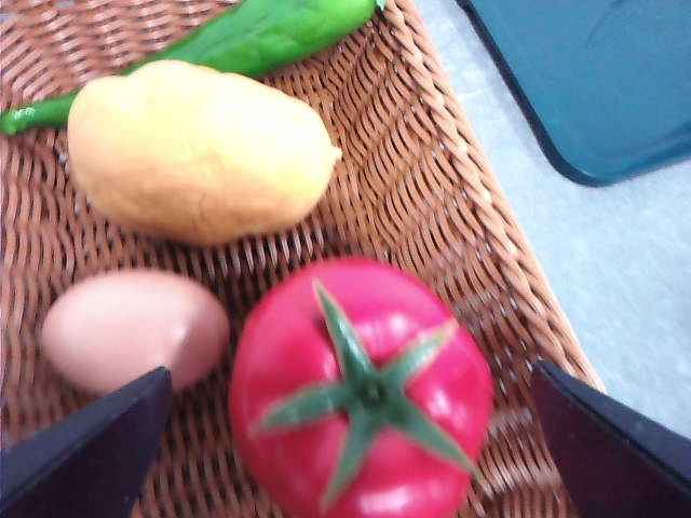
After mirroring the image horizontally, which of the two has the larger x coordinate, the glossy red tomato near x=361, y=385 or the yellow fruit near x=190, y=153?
the yellow fruit
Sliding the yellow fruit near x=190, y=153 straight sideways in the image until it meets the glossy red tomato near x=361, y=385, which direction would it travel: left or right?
right
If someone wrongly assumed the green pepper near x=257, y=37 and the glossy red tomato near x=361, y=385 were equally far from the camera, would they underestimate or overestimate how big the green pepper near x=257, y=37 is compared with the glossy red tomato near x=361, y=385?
underestimate
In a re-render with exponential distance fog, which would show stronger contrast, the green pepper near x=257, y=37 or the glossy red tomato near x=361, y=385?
the glossy red tomato
